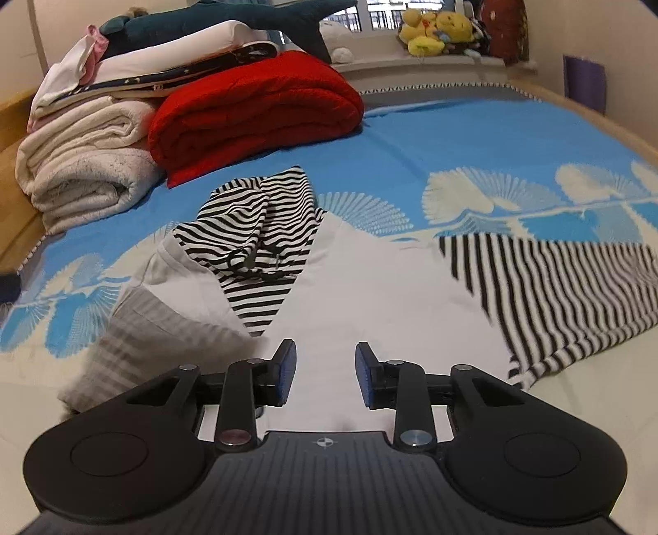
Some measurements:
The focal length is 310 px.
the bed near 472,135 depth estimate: 64.0cm.
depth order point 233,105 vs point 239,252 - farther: Point 233,105.
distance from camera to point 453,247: 36.0cm.
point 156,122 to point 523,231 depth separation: 25.4cm.
